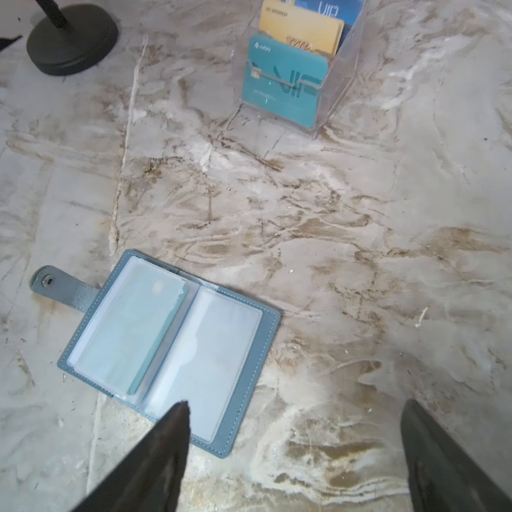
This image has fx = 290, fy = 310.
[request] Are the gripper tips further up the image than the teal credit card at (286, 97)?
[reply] No.
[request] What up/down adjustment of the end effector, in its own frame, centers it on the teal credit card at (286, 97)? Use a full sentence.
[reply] The gripper's vertical error to the teal credit card at (286, 97), expressed in its own frame, is 3.5 inches up.
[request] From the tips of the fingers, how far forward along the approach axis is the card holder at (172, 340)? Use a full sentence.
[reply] Projected onto the approach axis, the distance from the fingertips to the card holder at (172, 340) comes to 4.4 inches.
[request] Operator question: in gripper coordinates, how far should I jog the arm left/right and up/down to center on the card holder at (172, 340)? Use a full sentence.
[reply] The alignment correction needed for the card holder at (172, 340) in gripper coordinates is 3.7 inches to the left and 2.8 inches down.
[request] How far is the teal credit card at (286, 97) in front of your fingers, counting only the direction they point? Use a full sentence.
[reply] The approach-axis offset between the TCP and the teal credit card at (286, 97) is 10.3 inches.
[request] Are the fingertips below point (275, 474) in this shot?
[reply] No.
